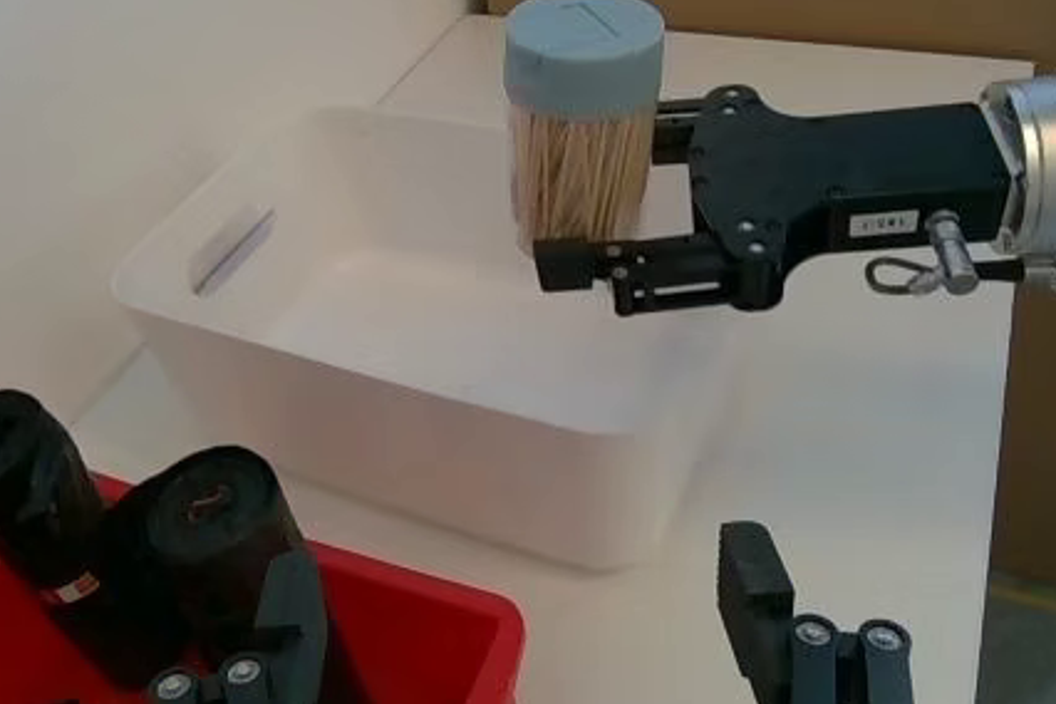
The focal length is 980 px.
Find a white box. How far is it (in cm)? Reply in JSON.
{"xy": [353, 323], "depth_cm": 61.6}
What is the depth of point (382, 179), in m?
0.614
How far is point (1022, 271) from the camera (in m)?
0.334
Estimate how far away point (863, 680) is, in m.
0.152
